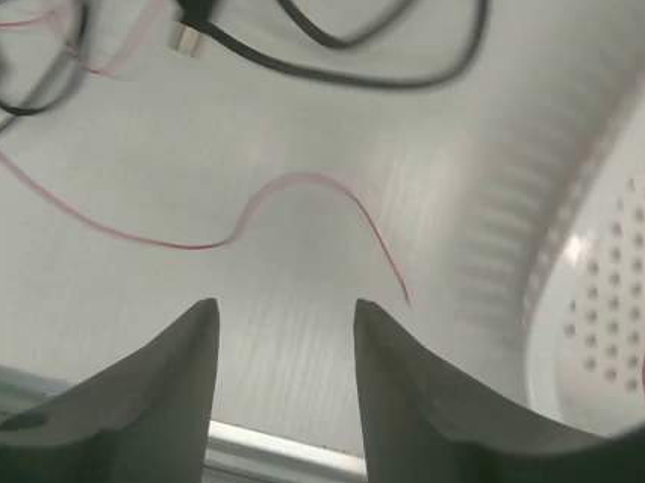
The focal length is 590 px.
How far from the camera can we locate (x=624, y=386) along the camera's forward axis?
0.301 metres

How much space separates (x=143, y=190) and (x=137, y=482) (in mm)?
237

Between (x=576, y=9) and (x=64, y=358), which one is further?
(x=64, y=358)

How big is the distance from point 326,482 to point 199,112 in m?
0.202

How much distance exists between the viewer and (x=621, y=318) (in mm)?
297

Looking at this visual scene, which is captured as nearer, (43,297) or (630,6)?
(630,6)

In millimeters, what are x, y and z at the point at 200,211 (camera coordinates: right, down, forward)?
(-61, -15, 293)

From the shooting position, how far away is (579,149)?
0.287m

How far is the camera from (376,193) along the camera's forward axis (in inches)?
11.47

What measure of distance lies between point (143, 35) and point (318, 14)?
0.085 m

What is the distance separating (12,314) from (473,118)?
0.835 feet

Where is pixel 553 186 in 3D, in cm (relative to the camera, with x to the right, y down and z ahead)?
(11.0, -2.6, 29.0)

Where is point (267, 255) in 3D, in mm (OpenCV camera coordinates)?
(-28, 7, 296)

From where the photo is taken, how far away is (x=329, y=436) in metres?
0.308

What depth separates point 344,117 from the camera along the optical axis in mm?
287

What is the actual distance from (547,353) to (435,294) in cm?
6.9

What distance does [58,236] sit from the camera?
29.5 cm

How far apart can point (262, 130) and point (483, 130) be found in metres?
0.106

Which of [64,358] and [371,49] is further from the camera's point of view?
[64,358]

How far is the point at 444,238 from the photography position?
0.965 ft

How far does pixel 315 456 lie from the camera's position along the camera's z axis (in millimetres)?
310
